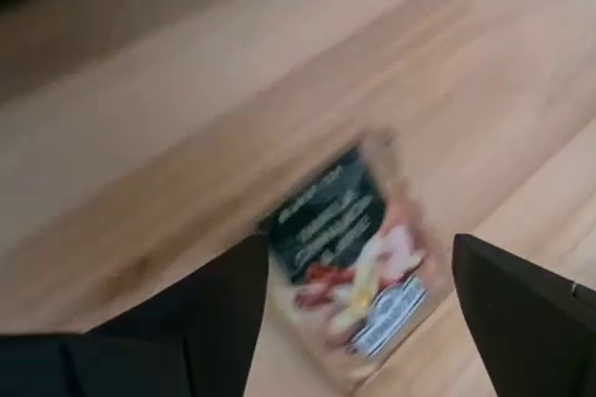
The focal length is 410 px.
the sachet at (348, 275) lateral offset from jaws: left: 0.3 cm
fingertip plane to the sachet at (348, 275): 1.9 cm
